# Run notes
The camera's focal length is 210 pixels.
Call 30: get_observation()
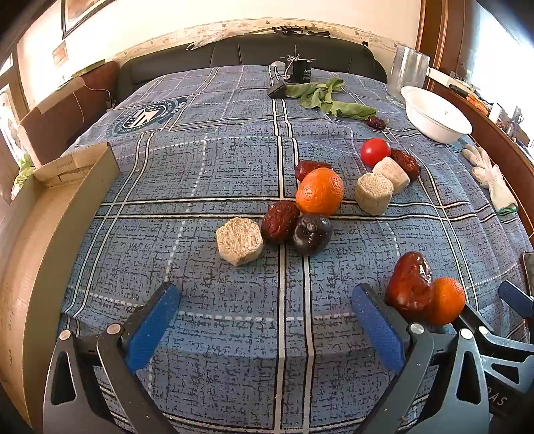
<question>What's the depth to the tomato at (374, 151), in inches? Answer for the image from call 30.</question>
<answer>approx. 6.6 inches</answer>
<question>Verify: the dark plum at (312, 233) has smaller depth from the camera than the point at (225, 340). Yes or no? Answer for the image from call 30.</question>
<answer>no</answer>
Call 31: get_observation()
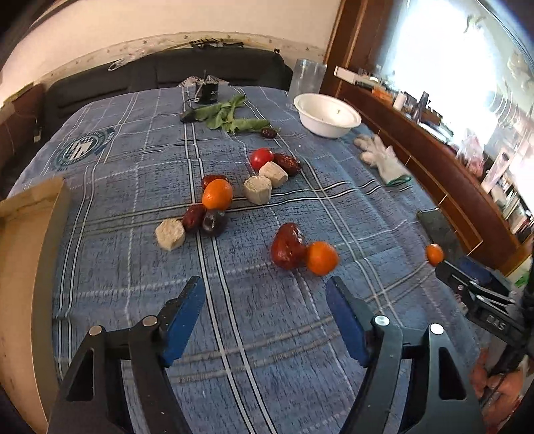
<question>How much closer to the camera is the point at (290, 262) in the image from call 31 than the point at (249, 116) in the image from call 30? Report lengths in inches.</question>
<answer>2.7 inches</answer>
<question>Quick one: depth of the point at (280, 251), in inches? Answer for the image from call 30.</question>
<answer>approx. 5.1 inches</answer>
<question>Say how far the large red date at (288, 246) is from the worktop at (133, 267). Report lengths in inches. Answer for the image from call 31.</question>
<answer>approx. 5.6 inches</answer>
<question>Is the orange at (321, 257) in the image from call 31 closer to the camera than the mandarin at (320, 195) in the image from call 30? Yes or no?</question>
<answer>no</answer>
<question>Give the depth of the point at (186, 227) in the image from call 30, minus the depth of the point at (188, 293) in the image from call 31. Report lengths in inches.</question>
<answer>1.5 inches</answer>
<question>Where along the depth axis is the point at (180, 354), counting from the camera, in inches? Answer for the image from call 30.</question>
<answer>approx. 3.5 inches</answer>
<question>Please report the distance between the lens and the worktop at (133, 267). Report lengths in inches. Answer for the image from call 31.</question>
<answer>approx. 6.2 inches</answer>
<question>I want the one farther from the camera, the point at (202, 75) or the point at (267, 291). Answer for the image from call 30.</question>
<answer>the point at (202, 75)</answer>
